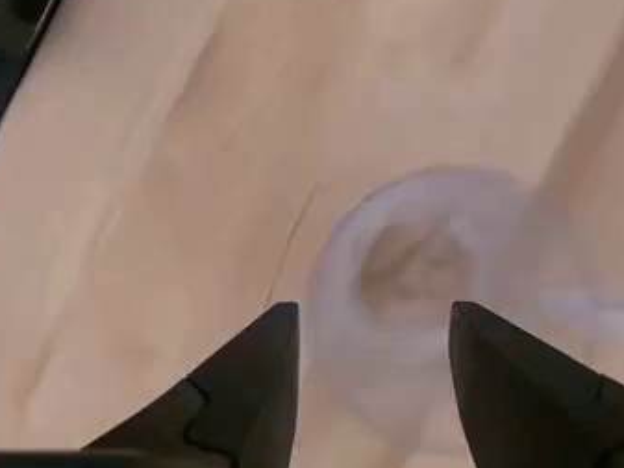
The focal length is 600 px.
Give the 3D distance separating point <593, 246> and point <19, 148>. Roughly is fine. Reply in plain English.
The Euclidean distance from point <593, 246> to point <19, 148> measures 24 cm.
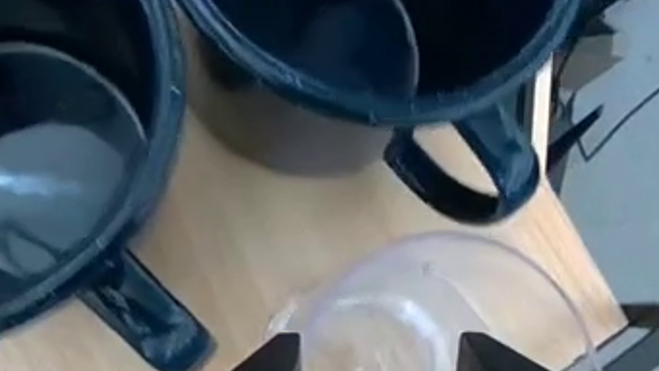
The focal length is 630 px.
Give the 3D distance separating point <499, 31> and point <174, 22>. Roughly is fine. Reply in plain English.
The Euclidean distance from point <499, 31> to point <174, 22> measures 9 cm.
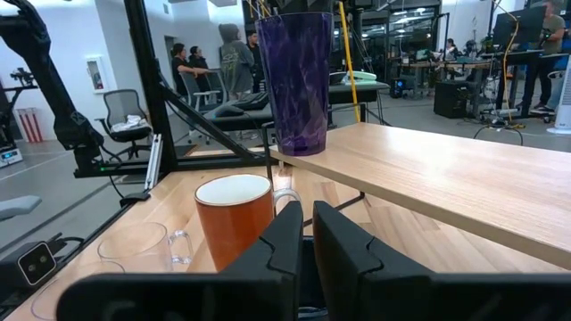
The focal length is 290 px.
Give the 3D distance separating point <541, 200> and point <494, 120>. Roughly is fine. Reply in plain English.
The Euclidean distance from point <541, 200> to point <494, 120> measures 401 cm.
